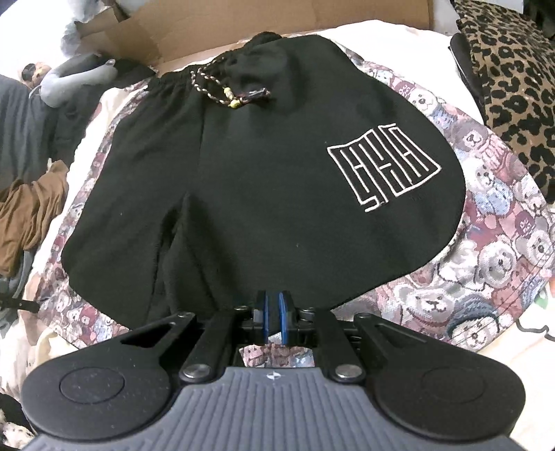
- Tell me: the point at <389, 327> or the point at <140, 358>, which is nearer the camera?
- the point at <140, 358>
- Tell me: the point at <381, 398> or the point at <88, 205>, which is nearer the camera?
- the point at <381, 398>
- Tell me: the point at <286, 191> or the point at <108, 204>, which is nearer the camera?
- the point at <286, 191>
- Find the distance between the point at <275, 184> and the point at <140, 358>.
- ~0.207 meters
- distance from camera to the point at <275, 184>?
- ~0.243 meters
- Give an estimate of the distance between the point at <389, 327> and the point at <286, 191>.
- ~0.176 meters
